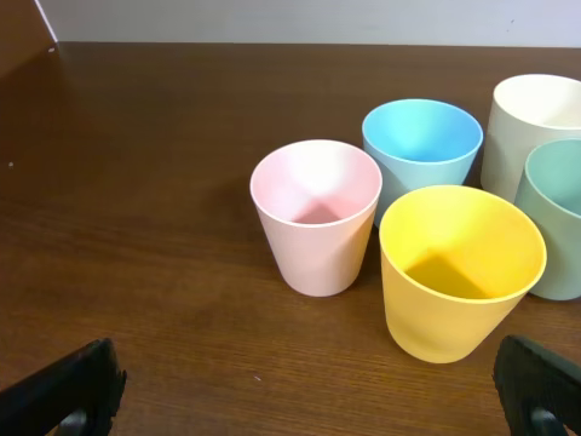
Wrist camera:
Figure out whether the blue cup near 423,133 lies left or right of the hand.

right

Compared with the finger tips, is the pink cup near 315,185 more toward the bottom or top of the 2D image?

top

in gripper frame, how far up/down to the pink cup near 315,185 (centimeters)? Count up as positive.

-2.6

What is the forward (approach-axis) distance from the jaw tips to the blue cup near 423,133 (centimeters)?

22.1

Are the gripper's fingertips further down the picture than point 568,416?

no

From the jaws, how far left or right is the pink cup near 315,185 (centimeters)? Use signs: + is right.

0.2

